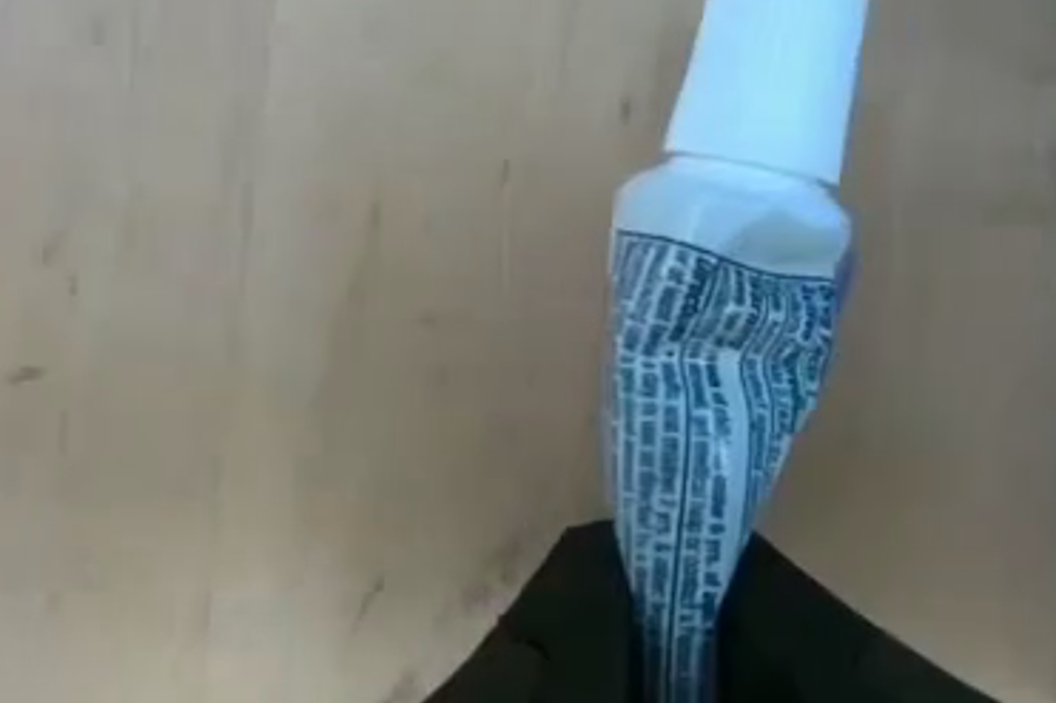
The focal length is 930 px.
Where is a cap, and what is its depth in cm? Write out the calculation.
Location: (772, 72)
Opposite edges: (692, 52), (854, 84)
Apparent span = √((854 - 692)² + (84 - 52)²) = 165 px
True span ≈ 1.4 cm
Distance = focal length × true span / apparent span = 930 × 1.4 / 165 = 7.9 cm
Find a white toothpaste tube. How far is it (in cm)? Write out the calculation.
Location: (732, 223)
Opposite edges: (607, 415), (798, 430)
Apparent span = √((798 - 607)² + (430 - 415)²) = 192 px
True span ≈ 1.7 cm
Distance = focal length × true span / apparent span = 930 × 1.7 / 192 = 8.2 cm
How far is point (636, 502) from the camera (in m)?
0.082
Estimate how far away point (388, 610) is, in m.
0.100
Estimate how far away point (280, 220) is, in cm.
8.9
